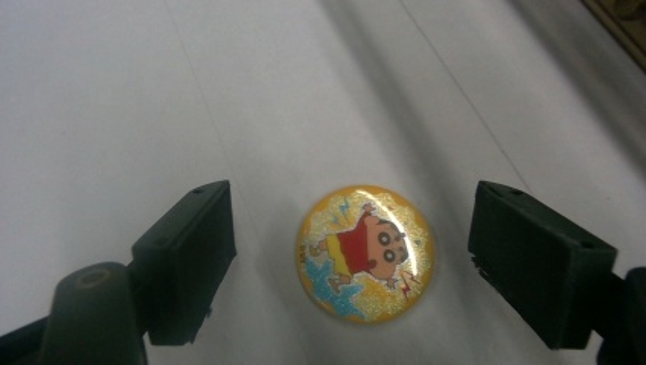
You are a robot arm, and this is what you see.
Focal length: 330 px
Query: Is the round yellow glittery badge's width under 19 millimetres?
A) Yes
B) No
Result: B
